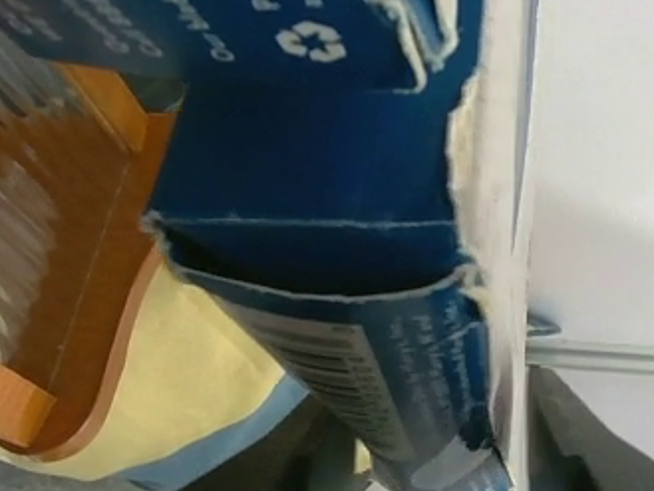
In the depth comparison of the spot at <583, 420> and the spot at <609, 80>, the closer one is the spot at <583, 420>.
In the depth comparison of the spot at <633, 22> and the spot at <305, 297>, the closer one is the spot at <305, 297>.
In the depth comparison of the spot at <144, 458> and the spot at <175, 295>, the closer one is the spot at <175, 295>.
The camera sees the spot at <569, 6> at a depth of forty-three centimetres.
